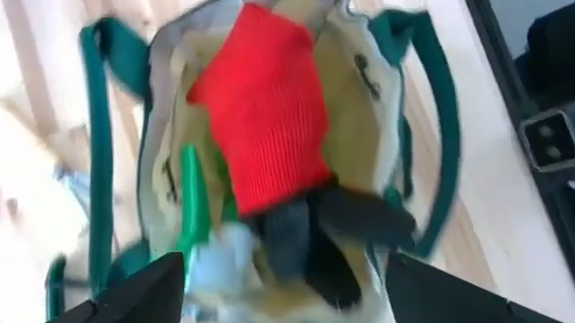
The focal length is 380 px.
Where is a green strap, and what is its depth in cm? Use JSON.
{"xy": [401, 28], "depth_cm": 18.6}
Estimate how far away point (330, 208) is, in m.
0.184
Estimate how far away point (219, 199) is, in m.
0.212
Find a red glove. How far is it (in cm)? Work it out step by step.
Position in the image: (256, 88)
Edge pixels: (232, 30), (305, 190)
Size in the image = √((305 - 232)² + (190 - 30)²) = 176 px
Real size ≈ 8.7 cm
Depth = focal length · real size / size in the image = 380 · 8.7 / 176 = 18.8 cm
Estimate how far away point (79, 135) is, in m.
0.340
